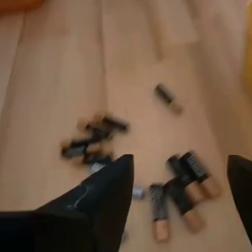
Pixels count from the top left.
* **the dark batteries seen at (178, 182) distance along gripper axis:** 8.7 centimeters.
